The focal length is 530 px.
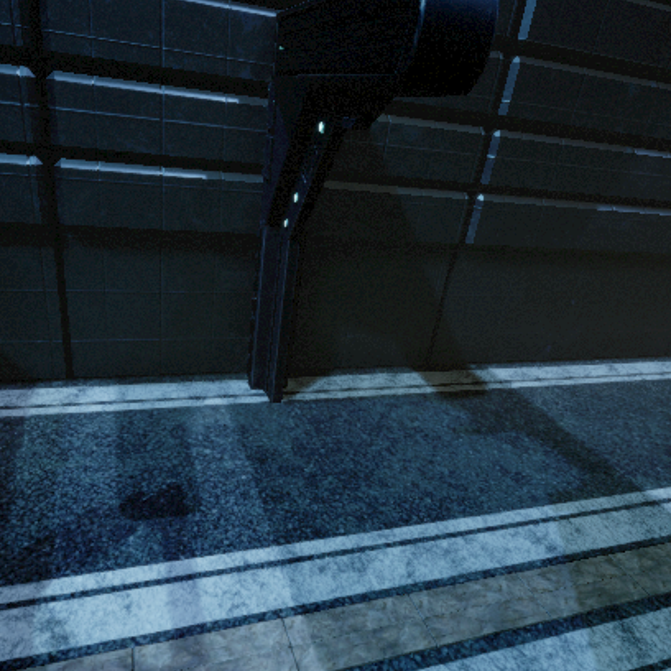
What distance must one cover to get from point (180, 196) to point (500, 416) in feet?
19.0

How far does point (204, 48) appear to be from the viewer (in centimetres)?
630

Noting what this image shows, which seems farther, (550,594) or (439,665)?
(550,594)

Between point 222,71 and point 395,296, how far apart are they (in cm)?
422

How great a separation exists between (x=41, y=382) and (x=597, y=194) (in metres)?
9.32

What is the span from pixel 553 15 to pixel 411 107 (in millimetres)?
2276

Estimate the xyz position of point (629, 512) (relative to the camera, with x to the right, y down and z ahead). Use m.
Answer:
(3.65, 2.23, 6.68)

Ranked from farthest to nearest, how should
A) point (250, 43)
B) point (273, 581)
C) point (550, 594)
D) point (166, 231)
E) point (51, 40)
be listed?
1. point (166, 231)
2. point (250, 43)
3. point (51, 40)
4. point (550, 594)
5. point (273, 581)

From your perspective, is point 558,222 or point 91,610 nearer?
point 91,610

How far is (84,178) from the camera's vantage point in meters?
6.36

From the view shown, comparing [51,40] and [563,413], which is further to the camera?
[563,413]

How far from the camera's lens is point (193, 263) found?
746 centimetres

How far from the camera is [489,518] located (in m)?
6.14

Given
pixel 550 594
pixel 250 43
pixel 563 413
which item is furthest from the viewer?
pixel 563 413

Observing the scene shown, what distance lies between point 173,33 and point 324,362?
509 cm

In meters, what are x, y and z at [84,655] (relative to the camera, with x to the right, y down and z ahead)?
(-1.99, 2.53, 3.88)

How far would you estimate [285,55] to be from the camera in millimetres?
6219

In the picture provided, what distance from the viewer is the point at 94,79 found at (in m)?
6.05

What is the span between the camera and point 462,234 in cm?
885

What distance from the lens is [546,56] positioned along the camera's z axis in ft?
26.7

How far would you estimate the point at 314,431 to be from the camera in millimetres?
7270

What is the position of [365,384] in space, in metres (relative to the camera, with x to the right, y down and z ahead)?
(0.48, 0.84, 8.82)

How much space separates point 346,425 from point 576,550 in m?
3.22
